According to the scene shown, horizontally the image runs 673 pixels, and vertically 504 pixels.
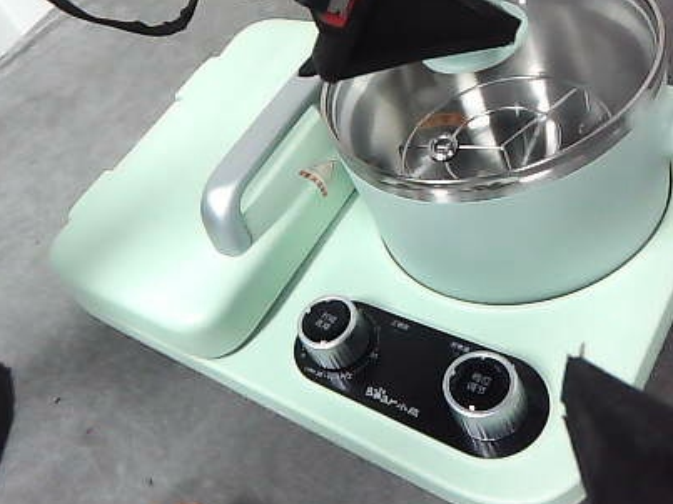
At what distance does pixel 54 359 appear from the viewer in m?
0.545

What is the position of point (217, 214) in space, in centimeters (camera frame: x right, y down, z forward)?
(-6.4, -2.0, 40.4)

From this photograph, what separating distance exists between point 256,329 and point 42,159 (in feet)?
1.353

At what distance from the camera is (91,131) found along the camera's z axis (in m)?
0.727

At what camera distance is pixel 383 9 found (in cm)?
30.3

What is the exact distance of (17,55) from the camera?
2.951 ft

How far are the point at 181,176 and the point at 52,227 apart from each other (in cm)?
22.5

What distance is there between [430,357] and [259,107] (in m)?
0.216

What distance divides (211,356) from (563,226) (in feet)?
0.659

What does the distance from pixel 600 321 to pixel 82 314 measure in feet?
1.231

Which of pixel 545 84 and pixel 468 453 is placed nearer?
pixel 468 453

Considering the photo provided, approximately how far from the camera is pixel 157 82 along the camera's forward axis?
0.741 m

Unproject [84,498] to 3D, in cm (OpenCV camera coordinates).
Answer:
(-15.4, 15.0, 46.3)

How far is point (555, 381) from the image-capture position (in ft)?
1.143

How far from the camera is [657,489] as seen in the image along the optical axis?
0.329 ft

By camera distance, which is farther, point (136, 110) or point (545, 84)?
point (136, 110)

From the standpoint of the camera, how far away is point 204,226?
0.415 metres

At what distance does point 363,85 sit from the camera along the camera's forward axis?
400 millimetres

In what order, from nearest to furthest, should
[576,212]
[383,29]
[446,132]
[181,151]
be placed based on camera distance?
[383,29] < [576,212] < [446,132] < [181,151]

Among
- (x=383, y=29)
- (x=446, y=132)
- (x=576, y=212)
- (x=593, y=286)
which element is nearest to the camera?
(x=383, y=29)

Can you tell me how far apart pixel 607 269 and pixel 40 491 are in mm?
362

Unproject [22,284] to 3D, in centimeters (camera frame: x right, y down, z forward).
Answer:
(-26.0, 2.7, 61.2)

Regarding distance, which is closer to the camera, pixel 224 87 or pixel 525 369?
pixel 525 369
